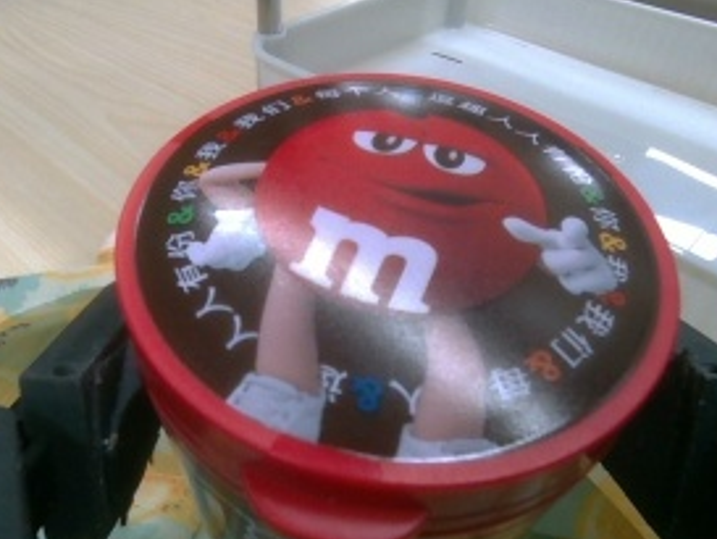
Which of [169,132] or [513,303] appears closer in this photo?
[513,303]

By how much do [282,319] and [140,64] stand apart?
420 mm

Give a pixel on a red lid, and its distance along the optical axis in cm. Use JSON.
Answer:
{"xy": [397, 274], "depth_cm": 6.5}

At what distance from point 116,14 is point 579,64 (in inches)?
15.03

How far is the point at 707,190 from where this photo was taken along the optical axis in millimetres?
284

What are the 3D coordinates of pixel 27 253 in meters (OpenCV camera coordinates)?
(-0.162, -0.008, 0.265)

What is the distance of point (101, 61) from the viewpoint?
0.414m

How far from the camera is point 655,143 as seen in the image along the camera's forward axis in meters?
0.307

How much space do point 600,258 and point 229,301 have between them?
0.044 meters

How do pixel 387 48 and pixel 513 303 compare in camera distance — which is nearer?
pixel 513 303

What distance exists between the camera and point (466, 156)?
0.265ft

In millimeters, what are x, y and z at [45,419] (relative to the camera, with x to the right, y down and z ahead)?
(-37, 18, 64)

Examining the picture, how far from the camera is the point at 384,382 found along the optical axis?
5.6 centimetres

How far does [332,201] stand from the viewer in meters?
0.072

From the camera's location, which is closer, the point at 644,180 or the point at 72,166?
the point at 644,180

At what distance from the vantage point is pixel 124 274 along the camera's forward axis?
0.205 feet

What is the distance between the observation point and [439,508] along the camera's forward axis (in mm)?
53

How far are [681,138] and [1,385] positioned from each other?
33.6 centimetres
